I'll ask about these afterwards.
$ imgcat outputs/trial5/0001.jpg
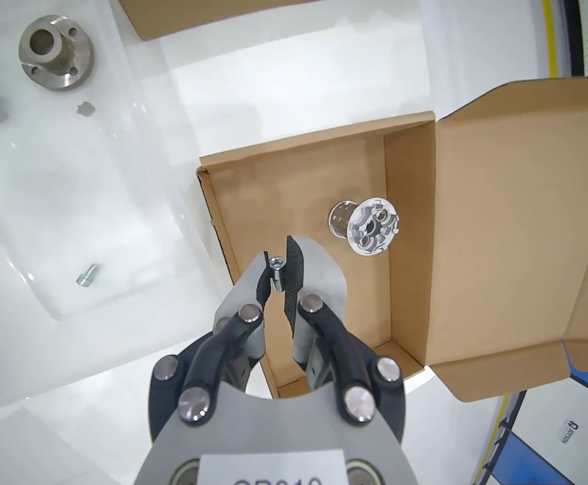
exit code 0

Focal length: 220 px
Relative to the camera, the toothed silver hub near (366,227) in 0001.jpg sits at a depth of 0.214 m.
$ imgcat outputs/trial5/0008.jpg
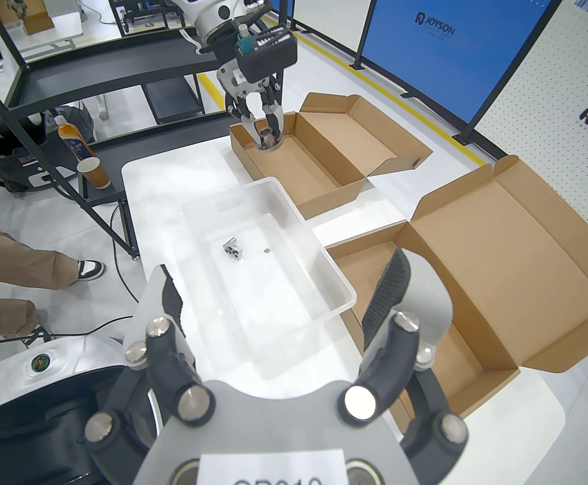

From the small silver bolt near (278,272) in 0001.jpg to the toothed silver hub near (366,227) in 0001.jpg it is 0.132 m.
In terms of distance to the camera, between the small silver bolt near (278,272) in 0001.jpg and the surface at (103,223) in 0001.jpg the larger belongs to the surface at (103,223) in 0001.jpg.
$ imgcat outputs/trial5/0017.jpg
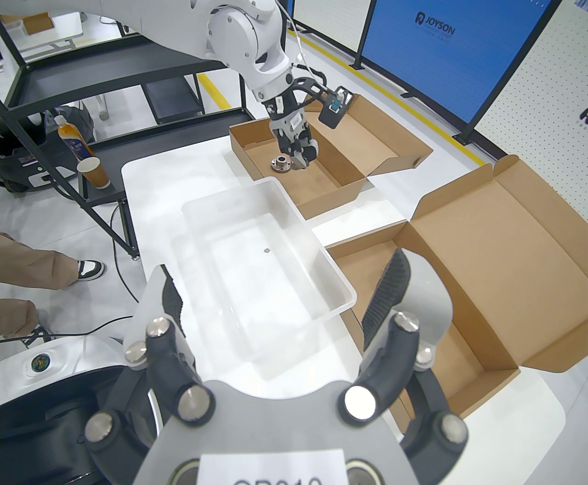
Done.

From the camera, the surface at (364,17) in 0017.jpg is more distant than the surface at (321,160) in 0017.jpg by 1.244 m.
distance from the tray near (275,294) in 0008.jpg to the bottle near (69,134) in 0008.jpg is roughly 0.923 m
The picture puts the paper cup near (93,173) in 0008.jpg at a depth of 0.739 m.
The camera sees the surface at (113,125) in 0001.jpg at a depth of 0.188 m.
